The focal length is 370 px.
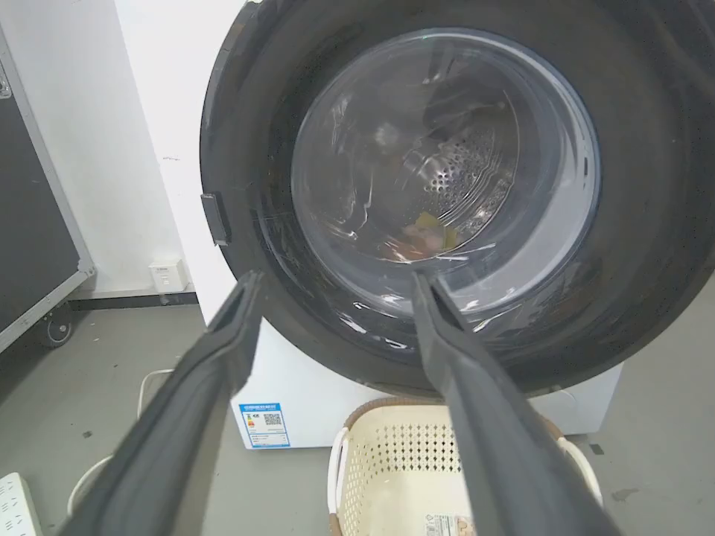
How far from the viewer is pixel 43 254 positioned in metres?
0.920

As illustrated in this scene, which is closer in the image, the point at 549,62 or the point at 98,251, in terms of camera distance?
the point at 549,62

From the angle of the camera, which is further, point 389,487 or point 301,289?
point 389,487

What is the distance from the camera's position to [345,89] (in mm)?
391

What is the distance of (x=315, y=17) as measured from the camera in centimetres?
32.3

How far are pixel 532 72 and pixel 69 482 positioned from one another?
98.0cm

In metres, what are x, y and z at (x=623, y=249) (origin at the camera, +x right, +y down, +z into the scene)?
(0.282, -0.019, 0.392)

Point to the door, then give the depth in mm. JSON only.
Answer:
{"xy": [672, 186], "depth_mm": 347}

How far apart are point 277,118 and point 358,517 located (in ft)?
1.798

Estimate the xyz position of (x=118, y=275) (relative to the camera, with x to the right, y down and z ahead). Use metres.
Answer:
(-0.768, 0.026, 1.127)

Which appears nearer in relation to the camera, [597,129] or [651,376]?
[597,129]

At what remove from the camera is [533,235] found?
46.3 centimetres

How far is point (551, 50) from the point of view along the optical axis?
34.4 centimetres

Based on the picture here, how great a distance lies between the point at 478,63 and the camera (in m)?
0.376

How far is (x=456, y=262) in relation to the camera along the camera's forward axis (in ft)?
1.651

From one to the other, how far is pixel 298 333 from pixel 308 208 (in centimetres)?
16.5

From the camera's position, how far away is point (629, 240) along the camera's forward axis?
387 mm

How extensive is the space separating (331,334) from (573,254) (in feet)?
1.008
